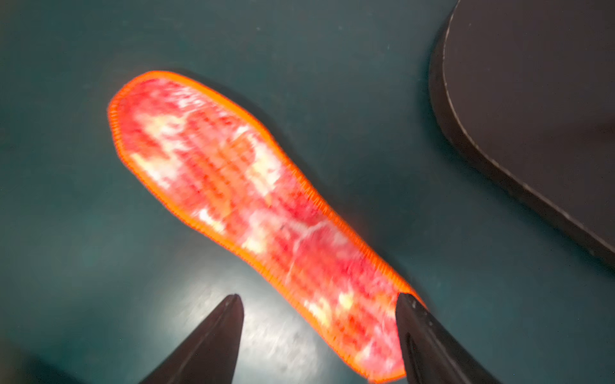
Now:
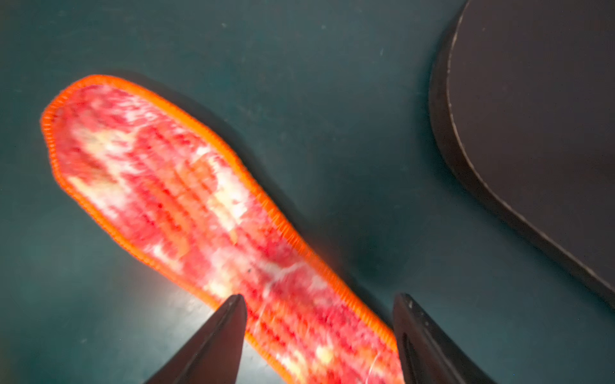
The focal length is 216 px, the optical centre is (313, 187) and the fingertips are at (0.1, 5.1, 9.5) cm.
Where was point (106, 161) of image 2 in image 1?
[162, 141]
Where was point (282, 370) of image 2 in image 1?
[309, 316]
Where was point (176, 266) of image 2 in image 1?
[219, 227]
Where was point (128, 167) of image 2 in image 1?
[179, 145]
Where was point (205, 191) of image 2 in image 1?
[244, 163]
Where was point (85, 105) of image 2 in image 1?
[145, 95]
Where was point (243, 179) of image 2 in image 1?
[276, 152]
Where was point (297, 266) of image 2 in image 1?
[321, 225]
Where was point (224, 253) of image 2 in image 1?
[259, 215]
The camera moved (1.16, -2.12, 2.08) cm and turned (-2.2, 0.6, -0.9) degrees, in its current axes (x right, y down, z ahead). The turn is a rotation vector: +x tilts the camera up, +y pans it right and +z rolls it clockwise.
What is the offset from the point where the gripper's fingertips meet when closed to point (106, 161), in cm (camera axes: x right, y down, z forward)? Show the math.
Same point in image 1: (162, 141)
Lens distortion: small
With the camera's turn undone = (162, 141) rotated by (2.2, -0.6, 0.9) degrees = (158, 129)
Disparity in x = 158 − 106 = 52 px
Pixels from centre = 158 − 313 = -155 px
Depth = (focal length × move right − pixels from centre × move ahead) ÷ disparity = (216 × 1.16 − (-155) × 2.08) ÷ 52 = (250.56 − (-322.4)) ÷ 52 = 572.96 ÷ 52 = 11.0 cm
Right of the camera = (x − centre x) × depth ÷ focal length = (106 − 313) × 11.0 ÷ 216 = -10.5 cm
Down from the camera = (y − centre y) × depth ÷ focal length = (161 − 187) × 11.0 ÷ 216 = -1.3 cm
From the fingertips = (right, down, depth) − fingertips = (-10.5, -1.3, 11.0) − (0.1, 5.1, 9.5) = (-10.6, -6.4, 1.5) cm
If I closed now, would that point be between the fingertips? no
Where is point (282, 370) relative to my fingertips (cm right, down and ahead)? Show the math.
Same point in image 1: (309, 316)
Lens distortion: small
With the camera's turn undone = (309, 316) rotated by (2.2, -0.6, 0.9) degrees = (305, 305)
Disparity in y = 305 − 370 = -65 px
Pixels from centre = 305 − 187 = 118 px
Depth = (focal length × move down − pixels from centre × move ahead) ÷ disparity = (216 × (-2.12) − 118 × 2.08) ÷ (-65) = (-457.92 − 245.44) ÷ (-65) = -703.36 ÷ (-65) = 10.8 cm
Right of the camera ≈ -1.6 cm
Down from the camera ≈ 8.6 cm
From the fingertips = (right, down, depth) − fingertips = (-1.6, 8.6, 10.8) − (0.1, 5.1, 9.5) = (-1.7, 3.5, 1.3) cm
If I closed now, would that point be between the fingertips? no
